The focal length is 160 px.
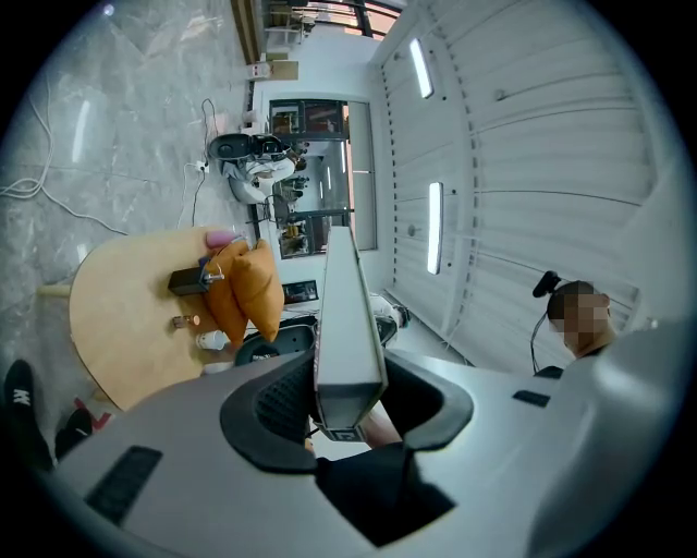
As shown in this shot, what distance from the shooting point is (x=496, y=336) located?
1.572 meters

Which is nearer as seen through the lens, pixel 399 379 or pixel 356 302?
pixel 399 379

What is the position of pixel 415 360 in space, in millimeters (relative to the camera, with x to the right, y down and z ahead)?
(39, 49, 84)

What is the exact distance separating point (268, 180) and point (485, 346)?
3.655m

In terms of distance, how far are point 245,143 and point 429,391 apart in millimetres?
2166

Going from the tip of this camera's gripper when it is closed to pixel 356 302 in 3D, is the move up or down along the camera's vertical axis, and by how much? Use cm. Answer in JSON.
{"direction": "up", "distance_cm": 3.3}

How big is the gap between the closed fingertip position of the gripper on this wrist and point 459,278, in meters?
2.410

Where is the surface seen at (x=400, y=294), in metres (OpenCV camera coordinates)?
(1.200, 0.474, 3.604)

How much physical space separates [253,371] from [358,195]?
4.003 m

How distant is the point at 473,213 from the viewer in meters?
1.773

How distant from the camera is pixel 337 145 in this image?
324.2cm

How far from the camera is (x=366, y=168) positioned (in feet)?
11.292

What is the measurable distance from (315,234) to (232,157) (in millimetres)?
2457

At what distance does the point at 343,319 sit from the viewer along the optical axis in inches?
4.27

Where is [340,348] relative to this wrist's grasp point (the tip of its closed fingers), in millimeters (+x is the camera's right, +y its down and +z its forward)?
(-12, -8, -15)

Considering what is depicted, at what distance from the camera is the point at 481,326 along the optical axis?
5.837ft

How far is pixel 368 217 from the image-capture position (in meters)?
3.797

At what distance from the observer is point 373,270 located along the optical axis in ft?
12.352

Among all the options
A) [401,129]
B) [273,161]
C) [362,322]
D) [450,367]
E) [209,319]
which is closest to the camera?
[450,367]

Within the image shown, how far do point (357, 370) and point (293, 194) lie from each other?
3471 mm

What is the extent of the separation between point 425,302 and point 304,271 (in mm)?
2575

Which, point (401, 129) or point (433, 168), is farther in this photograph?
point (401, 129)

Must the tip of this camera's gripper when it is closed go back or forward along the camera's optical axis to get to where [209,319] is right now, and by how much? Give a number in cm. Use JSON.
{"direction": "forward", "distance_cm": 44.7}

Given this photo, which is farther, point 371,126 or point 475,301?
point 371,126

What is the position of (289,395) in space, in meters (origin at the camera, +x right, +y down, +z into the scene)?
(-0.033, 0.068, 0.078)

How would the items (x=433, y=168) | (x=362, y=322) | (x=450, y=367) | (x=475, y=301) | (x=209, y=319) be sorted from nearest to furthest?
(x=450, y=367), (x=362, y=322), (x=209, y=319), (x=475, y=301), (x=433, y=168)

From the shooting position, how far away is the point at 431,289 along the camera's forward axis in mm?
2770
